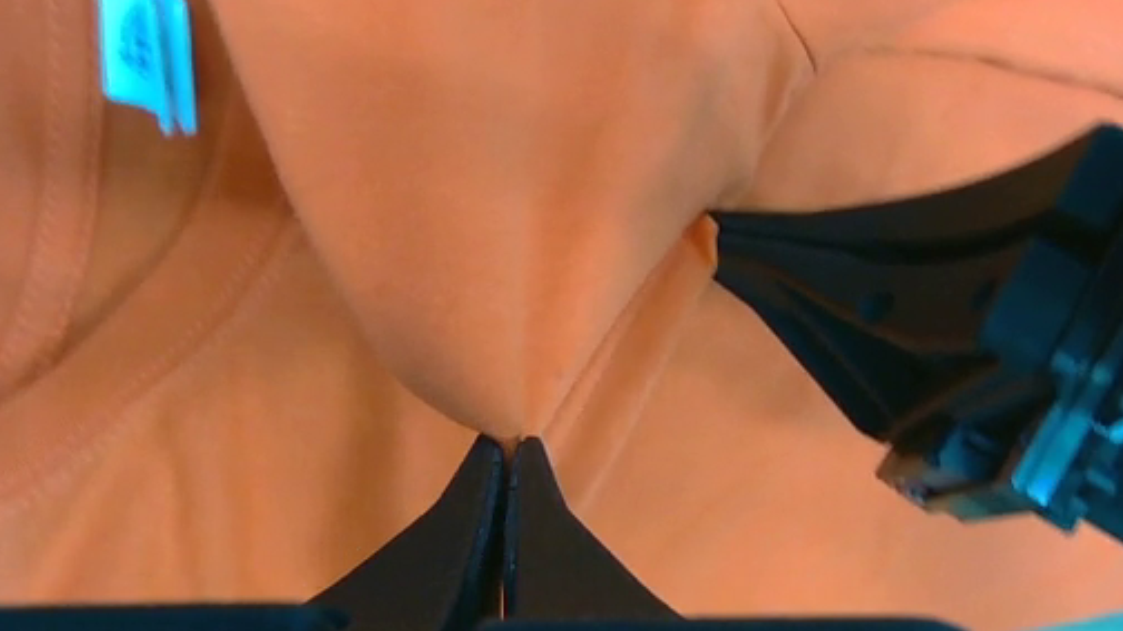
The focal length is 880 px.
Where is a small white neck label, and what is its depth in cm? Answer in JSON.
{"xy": [145, 36], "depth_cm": 18.5}
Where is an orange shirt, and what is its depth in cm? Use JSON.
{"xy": [506, 36], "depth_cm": 20.3}
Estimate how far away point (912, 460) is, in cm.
21.0
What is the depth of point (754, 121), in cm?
25.1
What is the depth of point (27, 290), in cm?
19.4
